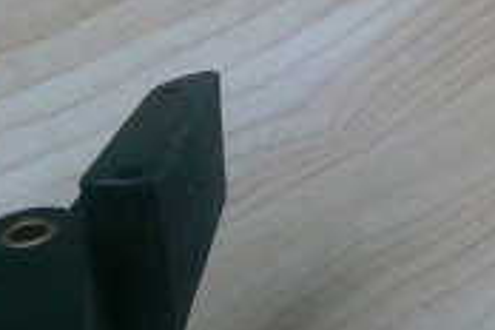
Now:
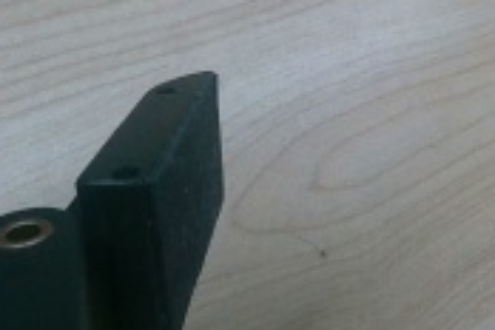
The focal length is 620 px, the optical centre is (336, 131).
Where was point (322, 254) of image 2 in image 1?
out of view
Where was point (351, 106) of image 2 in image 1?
[335, 322]
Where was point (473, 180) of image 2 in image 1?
out of view
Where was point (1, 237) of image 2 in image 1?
on the gripper
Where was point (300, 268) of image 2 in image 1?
out of view
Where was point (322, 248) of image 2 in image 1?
out of view
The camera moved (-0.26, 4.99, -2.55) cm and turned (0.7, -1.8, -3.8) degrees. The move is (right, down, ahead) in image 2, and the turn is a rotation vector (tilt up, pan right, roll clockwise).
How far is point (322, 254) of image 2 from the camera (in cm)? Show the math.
Same point in image 1: out of view, so can't triangulate
Estimated depth ≈ 13.9 cm
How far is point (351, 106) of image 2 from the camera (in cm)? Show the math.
Same point in image 1: (335, 322)
Lens distortion: small
Without the rotation = (335, 322) rotated by (-0.7, 1.8, 3.8) degrees = (342, 331)
Disparity in y = 331 − 106 = 225 px
Pixels from centre = 331 − 131 = 200 px
Depth = (focal length × move down − pixels from centre × move ahead) ÷ disparity = (620 × 4.99 − 200 × (-2.55)) ÷ 225 = (3093.8 − (-510)) ÷ 225 = 3603.8 ÷ 225 = 16.0 cm
